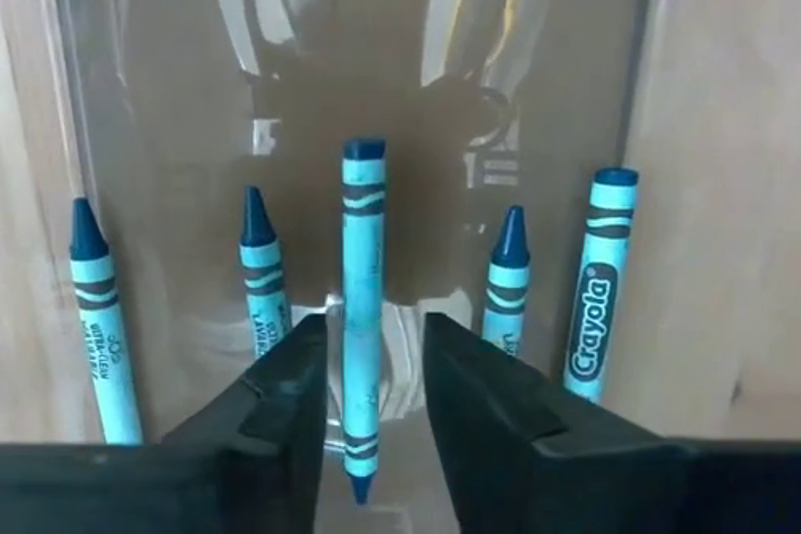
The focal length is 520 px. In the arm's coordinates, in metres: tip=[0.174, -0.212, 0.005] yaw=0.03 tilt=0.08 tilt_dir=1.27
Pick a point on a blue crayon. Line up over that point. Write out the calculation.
Blue crayon: pixel (360, 301)
Going straight down, the gripper lands at: (377, 336)
Error right in the image ≈ -0.004 m
Error up in the image ≈ 0.008 m
Image right, in the arm's axes = (cos(yaw), sin(yaw)) = (cos(0.03), sin(0.03)) = (1.000, 0.030)
Image up, in the arm's axes = (-sin(yaw), cos(yaw)) = (-0.030, 1.000)
Move = error right × image right + error up × image up = -0.004 × (1.000, 0.030) + 0.008 × (-0.030, 1.000) = (-0.004, 0.008) m
Target = tip + move = (0.174, -0.212) + (-0.004, 0.008) = (0.170, -0.204) m
Length of the move = √((-0.004)² + 0.008²) = 0.009 m
Lined up already (within 0.02 m)? 0.009 < 0.02, so yes
